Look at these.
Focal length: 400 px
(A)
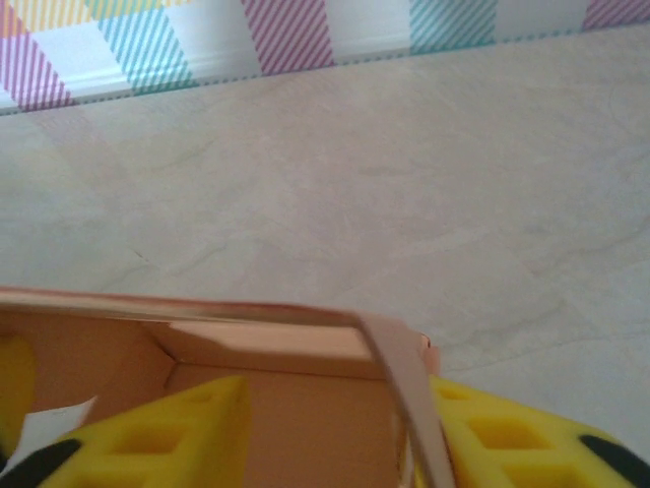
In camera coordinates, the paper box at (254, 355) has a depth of 189 millimetres.
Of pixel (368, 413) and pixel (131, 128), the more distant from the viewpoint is pixel (131, 128).
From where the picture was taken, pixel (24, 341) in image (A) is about 133 millimetres away.
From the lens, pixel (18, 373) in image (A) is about 129 millimetres away.
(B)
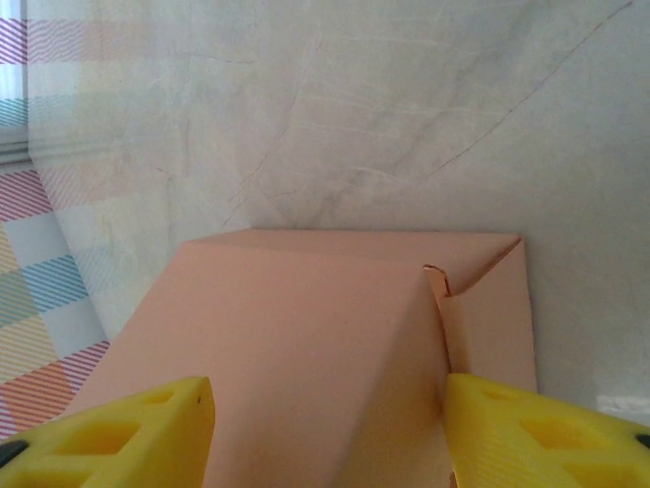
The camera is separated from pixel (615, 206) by 97 millimetres.
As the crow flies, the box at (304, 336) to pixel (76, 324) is 767 millimetres.
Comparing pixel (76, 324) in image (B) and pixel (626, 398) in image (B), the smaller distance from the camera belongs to pixel (626, 398) in image (B).
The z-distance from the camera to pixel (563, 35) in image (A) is 393 millimetres.
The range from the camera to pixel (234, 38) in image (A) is 449 millimetres.
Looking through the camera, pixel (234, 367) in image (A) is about 205 millimetres away.
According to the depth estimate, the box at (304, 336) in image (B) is 102 millimetres from the camera.
